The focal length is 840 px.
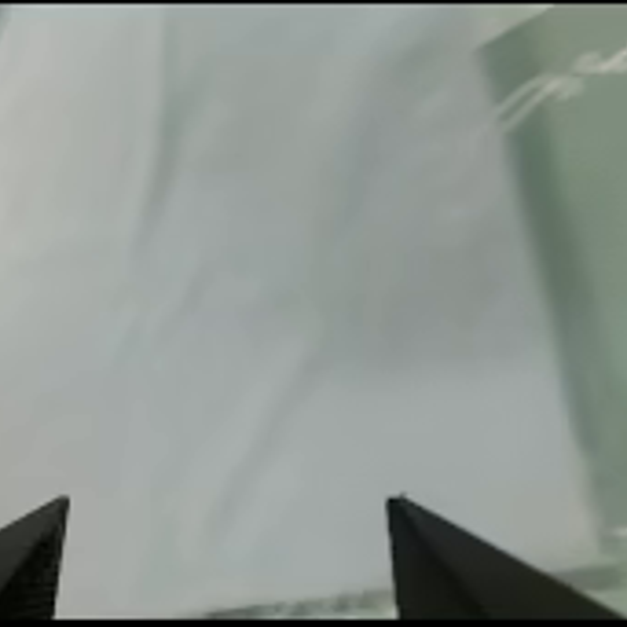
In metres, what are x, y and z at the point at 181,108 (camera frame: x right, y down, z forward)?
(-0.048, -0.074, 0.305)

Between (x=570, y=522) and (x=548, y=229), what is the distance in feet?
0.268

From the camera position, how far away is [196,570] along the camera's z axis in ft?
1.092

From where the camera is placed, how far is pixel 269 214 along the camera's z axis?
28.8cm

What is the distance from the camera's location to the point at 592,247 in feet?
0.746

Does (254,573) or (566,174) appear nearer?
(566,174)

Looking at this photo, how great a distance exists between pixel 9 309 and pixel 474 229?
0.234 meters

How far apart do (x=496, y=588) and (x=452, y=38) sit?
15.6 cm

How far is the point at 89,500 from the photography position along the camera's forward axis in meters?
0.367

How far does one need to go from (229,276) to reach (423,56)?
0.101m

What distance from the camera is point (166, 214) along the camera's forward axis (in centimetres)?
31.6

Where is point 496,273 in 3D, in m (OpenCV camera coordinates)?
(0.051, -0.011, 0.243)

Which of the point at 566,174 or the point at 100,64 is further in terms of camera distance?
the point at 100,64

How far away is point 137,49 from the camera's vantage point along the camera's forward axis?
0.313 metres

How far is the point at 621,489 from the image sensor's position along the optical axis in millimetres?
232

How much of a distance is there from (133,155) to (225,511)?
142 mm

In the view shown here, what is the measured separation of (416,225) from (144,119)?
0.121 m

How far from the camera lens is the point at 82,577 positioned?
0.378m

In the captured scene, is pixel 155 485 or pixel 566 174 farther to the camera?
pixel 155 485

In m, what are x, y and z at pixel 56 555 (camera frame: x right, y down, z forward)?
(-0.055, 0.052, 0.175)

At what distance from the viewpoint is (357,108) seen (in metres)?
0.262
